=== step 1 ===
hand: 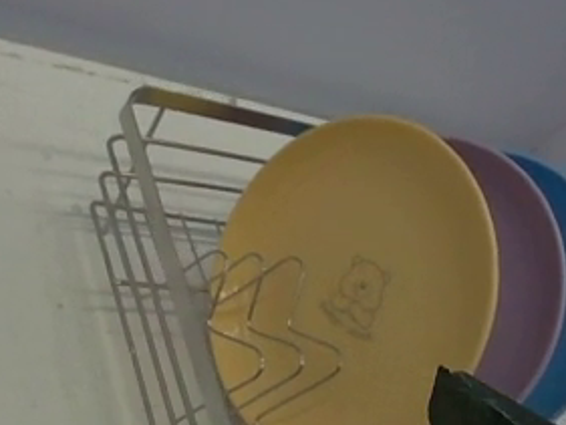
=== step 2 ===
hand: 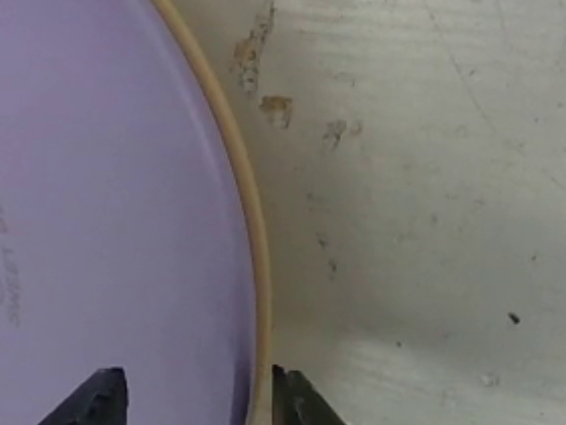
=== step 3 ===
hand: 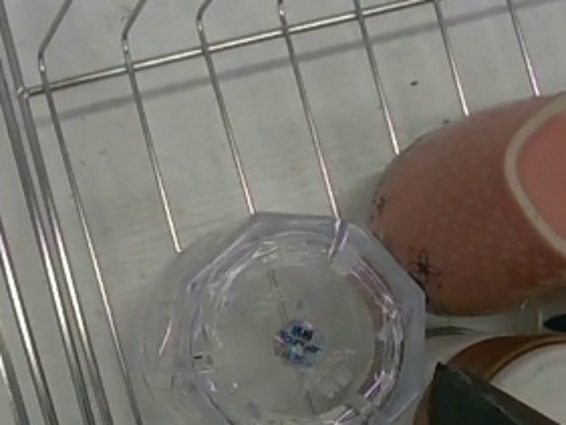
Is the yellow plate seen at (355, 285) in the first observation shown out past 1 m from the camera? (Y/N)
N.
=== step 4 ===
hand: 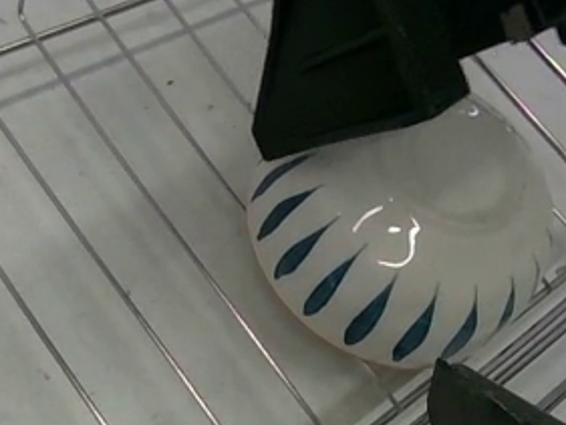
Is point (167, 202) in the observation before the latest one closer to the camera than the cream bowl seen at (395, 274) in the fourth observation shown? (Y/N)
N.
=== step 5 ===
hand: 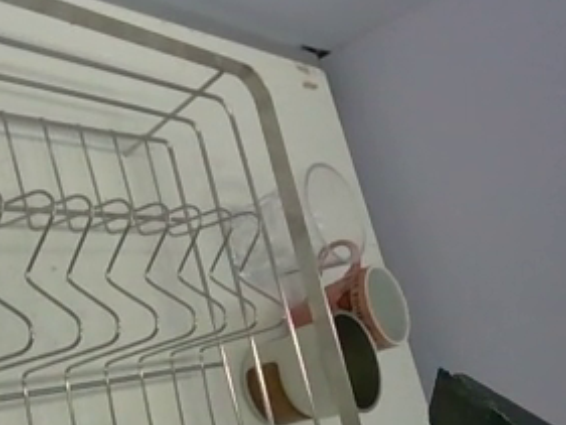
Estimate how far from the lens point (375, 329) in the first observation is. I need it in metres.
0.435 m.
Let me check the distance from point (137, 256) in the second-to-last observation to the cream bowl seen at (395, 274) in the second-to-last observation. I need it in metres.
0.105 m.
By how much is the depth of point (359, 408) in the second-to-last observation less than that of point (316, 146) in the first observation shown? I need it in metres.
0.187 m.
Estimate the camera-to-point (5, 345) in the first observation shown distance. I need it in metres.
0.427 m.
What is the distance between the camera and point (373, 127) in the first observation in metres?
0.454 m.
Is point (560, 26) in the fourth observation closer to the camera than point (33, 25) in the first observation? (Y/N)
Y.
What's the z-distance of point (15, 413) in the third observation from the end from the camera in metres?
0.286 m.
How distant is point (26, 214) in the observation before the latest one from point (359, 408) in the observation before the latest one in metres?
0.146 m.
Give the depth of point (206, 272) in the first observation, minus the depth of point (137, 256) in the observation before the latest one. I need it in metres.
0.260 m.
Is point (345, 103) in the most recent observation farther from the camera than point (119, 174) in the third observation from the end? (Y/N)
Y.
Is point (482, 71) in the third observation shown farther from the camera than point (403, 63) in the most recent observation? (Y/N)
N.
